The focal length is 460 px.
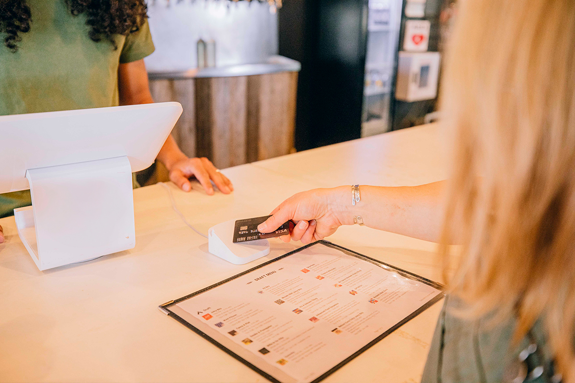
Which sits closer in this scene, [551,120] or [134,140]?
[551,120]

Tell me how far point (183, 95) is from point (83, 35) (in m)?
1.92

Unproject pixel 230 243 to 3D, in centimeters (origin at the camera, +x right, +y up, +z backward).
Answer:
(-12, -11, -98)

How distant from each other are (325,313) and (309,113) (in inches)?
152

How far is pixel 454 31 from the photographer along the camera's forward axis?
1.62 feet

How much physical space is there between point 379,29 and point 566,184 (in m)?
4.16

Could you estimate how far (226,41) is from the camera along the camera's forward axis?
3996 millimetres

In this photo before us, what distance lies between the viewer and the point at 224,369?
0.66 metres

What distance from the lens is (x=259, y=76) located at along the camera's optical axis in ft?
11.9

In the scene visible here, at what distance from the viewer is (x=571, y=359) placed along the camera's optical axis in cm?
47

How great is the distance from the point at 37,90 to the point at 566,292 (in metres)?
1.42

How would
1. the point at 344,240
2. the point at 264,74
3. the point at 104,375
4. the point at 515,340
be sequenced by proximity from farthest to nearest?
the point at 264,74 > the point at 344,240 > the point at 104,375 > the point at 515,340

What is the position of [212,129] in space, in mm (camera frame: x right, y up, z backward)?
(-576, 476, -3535)

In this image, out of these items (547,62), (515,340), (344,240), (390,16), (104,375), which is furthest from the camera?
(390,16)

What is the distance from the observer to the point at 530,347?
1.65 ft

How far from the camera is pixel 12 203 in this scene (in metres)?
1.36

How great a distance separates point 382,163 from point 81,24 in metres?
1.11

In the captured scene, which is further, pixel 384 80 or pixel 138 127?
pixel 384 80

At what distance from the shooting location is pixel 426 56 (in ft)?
14.8

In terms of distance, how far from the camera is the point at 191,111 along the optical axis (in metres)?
3.37

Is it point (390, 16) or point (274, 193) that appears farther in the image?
point (390, 16)

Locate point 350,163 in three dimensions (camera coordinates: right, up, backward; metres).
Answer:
(0.24, 0.10, -1.71)

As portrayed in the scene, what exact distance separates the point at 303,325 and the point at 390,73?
13.5 ft
